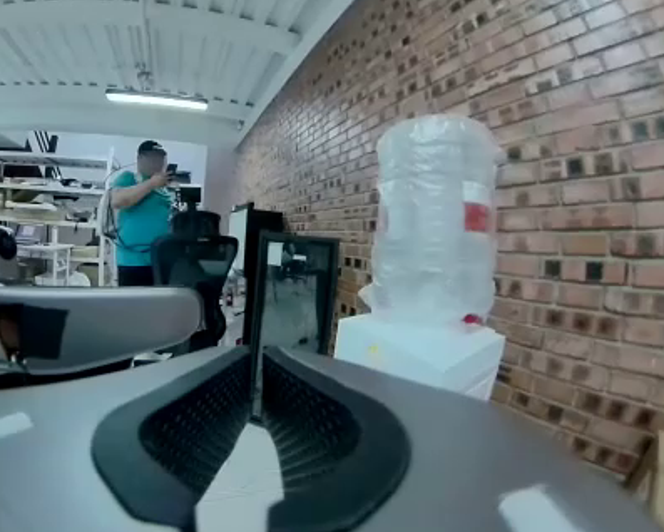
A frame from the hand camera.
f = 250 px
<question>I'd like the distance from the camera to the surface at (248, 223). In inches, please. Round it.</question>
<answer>Around 53 inches</answer>
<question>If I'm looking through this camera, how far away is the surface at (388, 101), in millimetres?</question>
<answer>Around 968 millimetres</answer>
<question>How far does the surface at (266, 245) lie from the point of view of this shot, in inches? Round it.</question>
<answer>Around 45 inches</answer>
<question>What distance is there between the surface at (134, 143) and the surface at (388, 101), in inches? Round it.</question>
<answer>Around 186 inches</answer>
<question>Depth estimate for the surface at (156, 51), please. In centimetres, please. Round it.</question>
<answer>Around 152 centimetres</answer>
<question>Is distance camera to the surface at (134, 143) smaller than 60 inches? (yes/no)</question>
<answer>No</answer>
